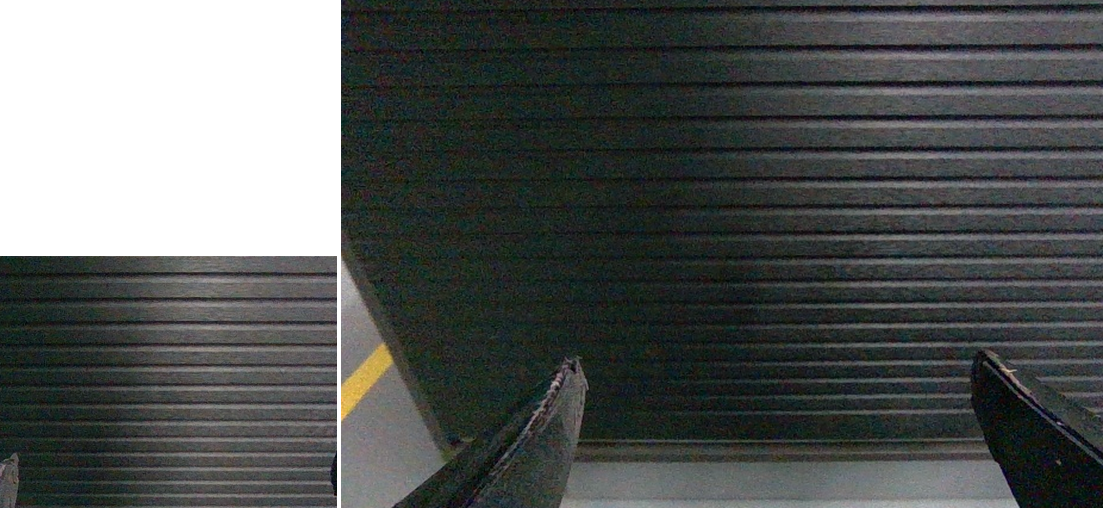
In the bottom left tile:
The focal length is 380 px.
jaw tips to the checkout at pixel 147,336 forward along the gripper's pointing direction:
10.3 in.
